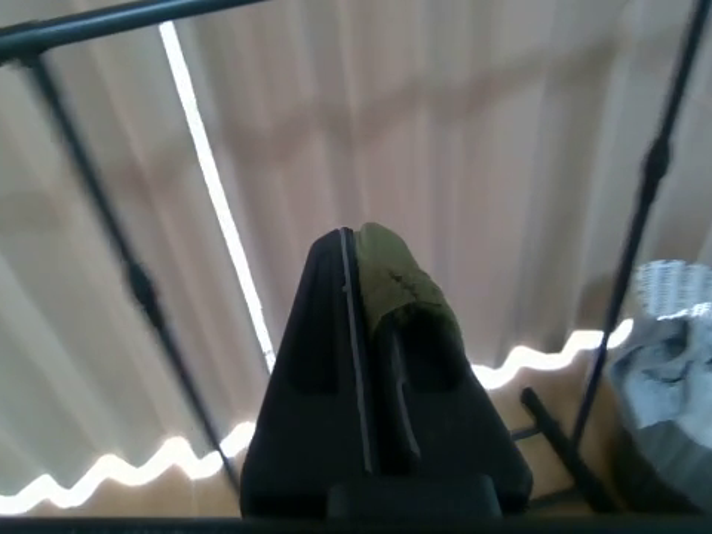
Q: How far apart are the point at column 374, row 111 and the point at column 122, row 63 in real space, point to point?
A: about 15.9in
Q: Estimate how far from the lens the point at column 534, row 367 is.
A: about 53.4in
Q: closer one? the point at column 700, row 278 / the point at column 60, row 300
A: the point at column 60, row 300
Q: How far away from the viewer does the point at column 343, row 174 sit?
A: about 34.4in
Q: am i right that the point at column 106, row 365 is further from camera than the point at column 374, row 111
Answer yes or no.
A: yes
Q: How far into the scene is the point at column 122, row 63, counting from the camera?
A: about 26.7in
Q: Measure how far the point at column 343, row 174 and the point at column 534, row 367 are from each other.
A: about 32.7in
